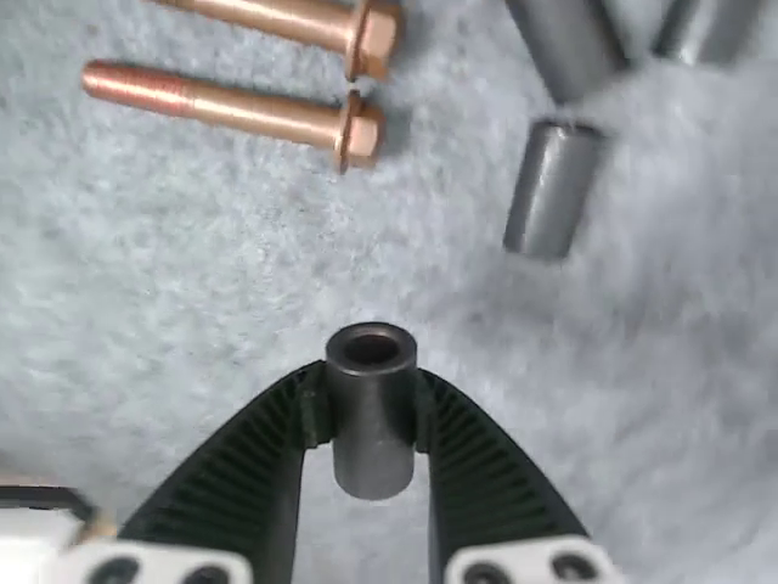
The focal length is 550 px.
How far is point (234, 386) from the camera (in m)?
0.187
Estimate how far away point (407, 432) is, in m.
0.124
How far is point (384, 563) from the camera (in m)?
0.228
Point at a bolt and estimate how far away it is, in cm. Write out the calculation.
Position in the image: (349, 133)
Edge pixels: (120, 104), (382, 136)
Apparent size = √((382 − 120)² + (136 − 104)²) = 264 px
Actual size ≈ 6.7 cm
Distance from the camera = focal length × actual size ÷ apparent size = 550 × 6.7 ÷ 264 = 14.0 cm
